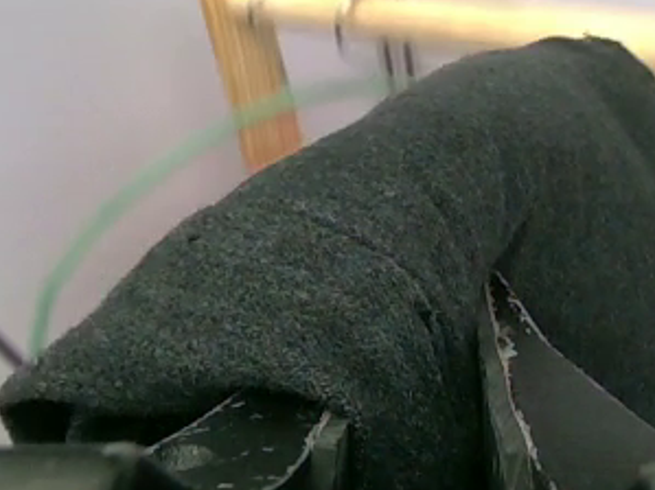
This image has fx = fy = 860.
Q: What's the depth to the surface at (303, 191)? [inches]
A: ~4.6 in
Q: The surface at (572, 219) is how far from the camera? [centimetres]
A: ~14.9 cm
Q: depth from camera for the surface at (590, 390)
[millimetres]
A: ~93 mm
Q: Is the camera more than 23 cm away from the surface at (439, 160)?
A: no
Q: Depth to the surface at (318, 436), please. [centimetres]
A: ~8.2 cm
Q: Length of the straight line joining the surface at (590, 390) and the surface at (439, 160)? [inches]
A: ~1.9 in
